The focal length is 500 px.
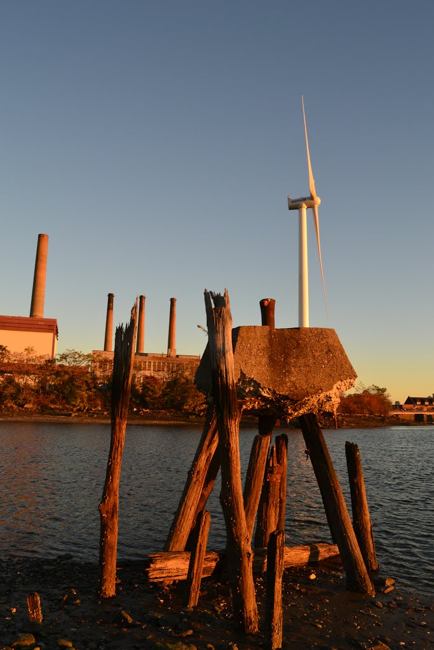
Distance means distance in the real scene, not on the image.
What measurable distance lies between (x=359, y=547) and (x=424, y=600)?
69.1 inches

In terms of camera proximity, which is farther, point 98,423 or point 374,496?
point 98,423

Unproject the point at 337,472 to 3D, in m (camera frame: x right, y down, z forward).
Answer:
(8.53, 10.44, 35.38)

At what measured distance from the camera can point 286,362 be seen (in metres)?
10.9

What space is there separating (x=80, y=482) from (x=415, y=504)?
17.1 meters

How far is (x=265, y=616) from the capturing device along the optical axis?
847 cm

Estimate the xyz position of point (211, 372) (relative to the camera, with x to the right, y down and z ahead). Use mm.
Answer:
(-107, 898, 9375)

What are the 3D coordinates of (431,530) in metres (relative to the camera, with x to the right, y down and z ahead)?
(8.21, 7.86, 19.14)

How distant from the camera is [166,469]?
3300cm

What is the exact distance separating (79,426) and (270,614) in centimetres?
6070

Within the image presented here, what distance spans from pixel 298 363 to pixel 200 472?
320cm

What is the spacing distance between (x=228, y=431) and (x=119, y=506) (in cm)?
1388

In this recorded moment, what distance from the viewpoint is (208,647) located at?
843 cm

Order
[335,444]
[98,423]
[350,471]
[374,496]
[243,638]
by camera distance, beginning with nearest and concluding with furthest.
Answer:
[243,638] → [350,471] → [374,496] → [335,444] → [98,423]

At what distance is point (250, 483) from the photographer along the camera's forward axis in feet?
36.9

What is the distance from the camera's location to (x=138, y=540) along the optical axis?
1614 cm

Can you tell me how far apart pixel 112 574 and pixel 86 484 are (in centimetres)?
1662

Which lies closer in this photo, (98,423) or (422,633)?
(422,633)

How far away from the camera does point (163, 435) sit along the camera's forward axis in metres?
59.4

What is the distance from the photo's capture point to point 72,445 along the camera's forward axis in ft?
141

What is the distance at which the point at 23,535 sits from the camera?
53.4 ft

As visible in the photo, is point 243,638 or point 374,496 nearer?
point 243,638

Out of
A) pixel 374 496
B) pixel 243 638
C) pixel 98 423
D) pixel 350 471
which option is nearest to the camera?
pixel 243 638
